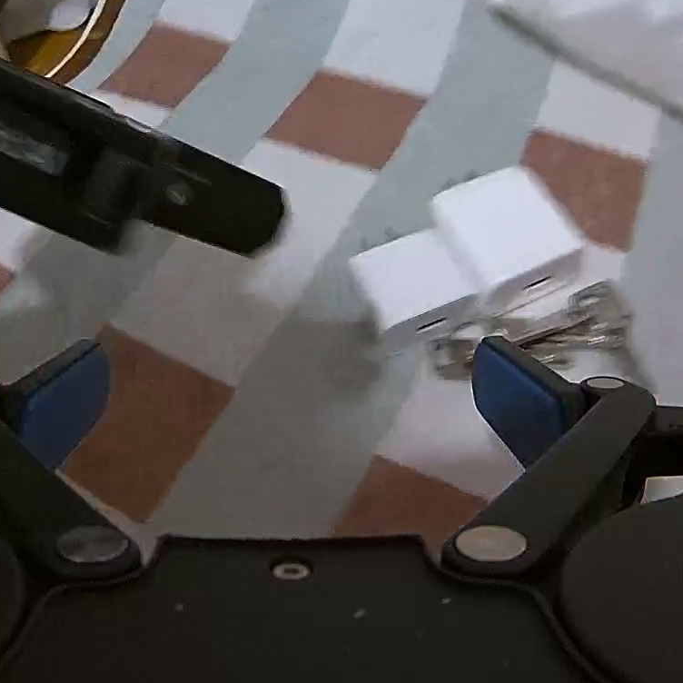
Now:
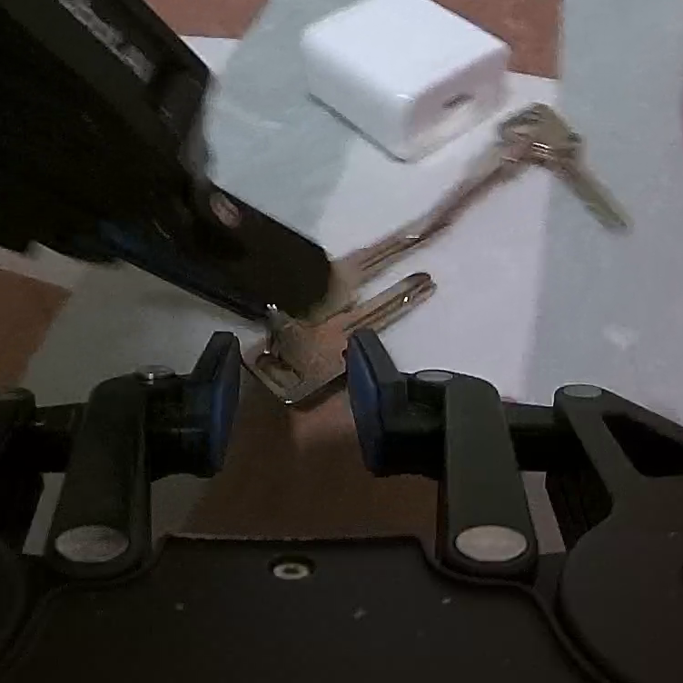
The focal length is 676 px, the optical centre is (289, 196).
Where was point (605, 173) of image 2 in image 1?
[643, 348]
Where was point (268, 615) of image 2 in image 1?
on the gripper
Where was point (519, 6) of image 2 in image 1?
[610, 170]
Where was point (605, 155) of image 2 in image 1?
[648, 332]
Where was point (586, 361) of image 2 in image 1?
hidden
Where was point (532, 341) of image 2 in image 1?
hidden
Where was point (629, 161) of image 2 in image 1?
[665, 339]
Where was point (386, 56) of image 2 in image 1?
[494, 239]
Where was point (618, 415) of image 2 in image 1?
on the gripper
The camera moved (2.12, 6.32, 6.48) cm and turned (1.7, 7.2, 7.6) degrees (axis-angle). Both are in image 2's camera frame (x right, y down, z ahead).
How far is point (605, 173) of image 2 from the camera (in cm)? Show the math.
Same point in image 1: (643, 348)
Lens distortion: too large to triangulate
Estimated depth ≈ 21.2 cm
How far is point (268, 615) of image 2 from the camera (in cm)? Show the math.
Same point in image 1: it moves with the camera, so can't triangulate
Estimated depth ≈ 4.9 cm
